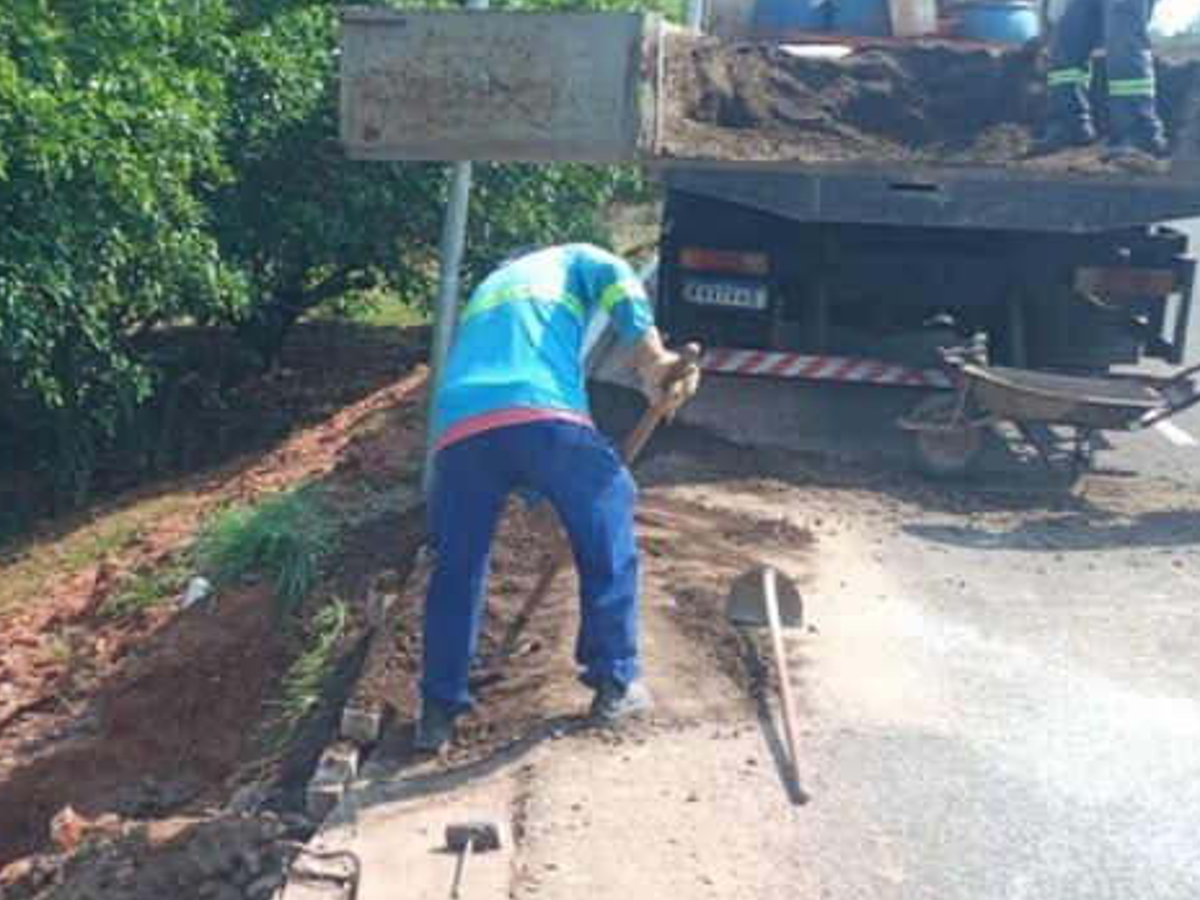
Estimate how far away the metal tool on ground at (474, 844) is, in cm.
432.8
